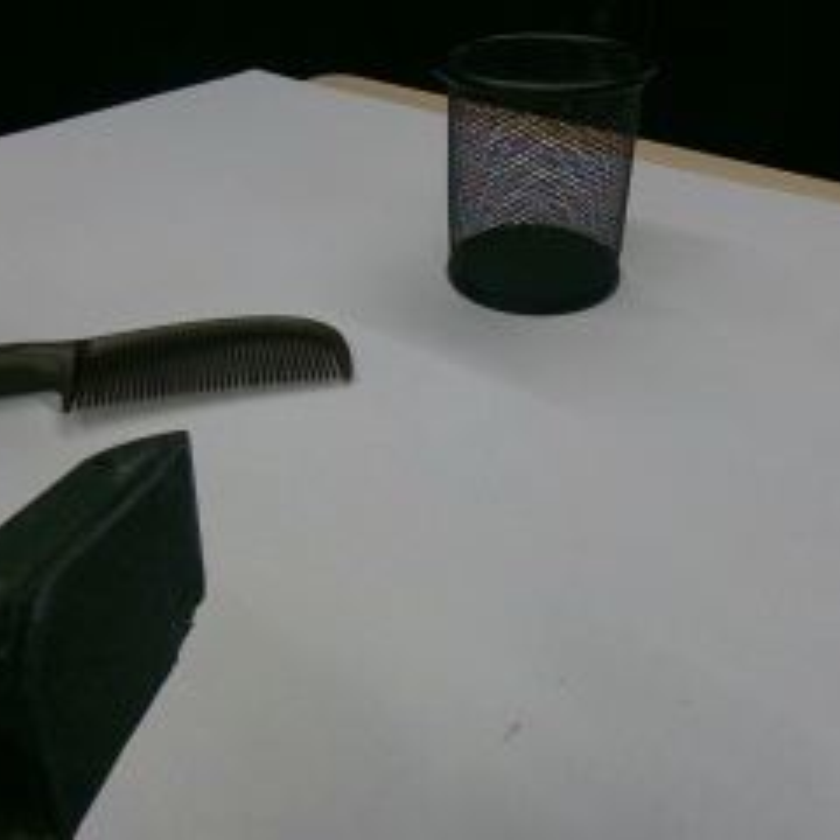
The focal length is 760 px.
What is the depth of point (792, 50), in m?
1.639
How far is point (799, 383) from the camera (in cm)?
30.1
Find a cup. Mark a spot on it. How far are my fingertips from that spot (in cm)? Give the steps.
Where the fingertips would meet: pixel (520, 463), depth ≈ 11.2 cm
Cup: pixel (540, 89), depth ≈ 27.6 cm
Forward = object depth - fingertip depth = 27.6 - 11.2 = 16.4 cm
Right of the fingertips ≈ 2.0 cm
Down from the fingertips ≈ -12.6 cm
Distance = sqrt(forward^2 + right^2 + down^2) = sqrt(16.4^2 + 2.0^2 + (-12.6)^2) = 20.8 cm
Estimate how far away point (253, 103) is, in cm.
58.1
